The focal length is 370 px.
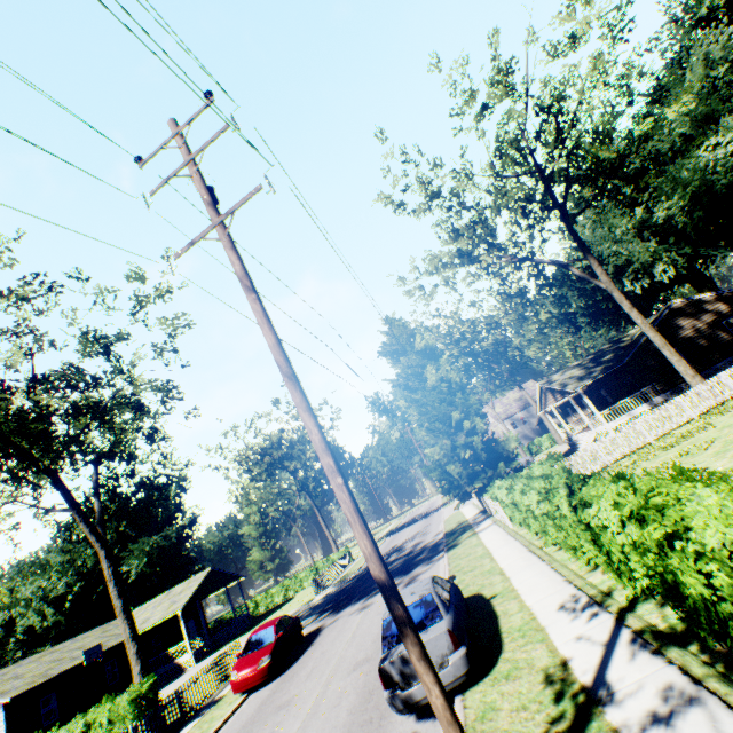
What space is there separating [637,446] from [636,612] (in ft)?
50.9

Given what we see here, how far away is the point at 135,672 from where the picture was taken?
1648cm

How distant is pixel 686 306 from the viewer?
2941 centimetres

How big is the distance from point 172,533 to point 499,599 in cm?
5319

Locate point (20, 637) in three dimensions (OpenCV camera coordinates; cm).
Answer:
(-4083, 3192, 4319)

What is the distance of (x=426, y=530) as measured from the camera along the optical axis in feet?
114

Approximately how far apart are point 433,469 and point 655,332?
53.6 feet

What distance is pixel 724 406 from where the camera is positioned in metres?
17.9

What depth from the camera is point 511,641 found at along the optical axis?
755 centimetres

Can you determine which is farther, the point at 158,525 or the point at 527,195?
the point at 158,525

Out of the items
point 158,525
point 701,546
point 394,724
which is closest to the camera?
point 701,546

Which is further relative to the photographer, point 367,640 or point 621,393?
point 621,393

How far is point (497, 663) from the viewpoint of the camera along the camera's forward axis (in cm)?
706

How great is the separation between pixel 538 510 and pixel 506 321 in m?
44.3

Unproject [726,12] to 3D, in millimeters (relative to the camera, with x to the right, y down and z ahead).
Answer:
(36088, -35514, 36719)

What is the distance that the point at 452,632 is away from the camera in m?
7.00

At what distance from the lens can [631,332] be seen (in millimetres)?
33938

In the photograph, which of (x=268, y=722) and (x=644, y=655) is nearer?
(x=644, y=655)

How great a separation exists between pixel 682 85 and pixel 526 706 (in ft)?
178

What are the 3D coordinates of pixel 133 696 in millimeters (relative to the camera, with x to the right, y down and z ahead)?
(-9097, 12897, 14305)

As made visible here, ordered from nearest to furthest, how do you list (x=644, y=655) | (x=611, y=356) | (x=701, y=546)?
1. (x=701, y=546)
2. (x=644, y=655)
3. (x=611, y=356)

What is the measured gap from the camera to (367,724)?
7.68 m

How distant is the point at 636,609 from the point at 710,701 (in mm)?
2710
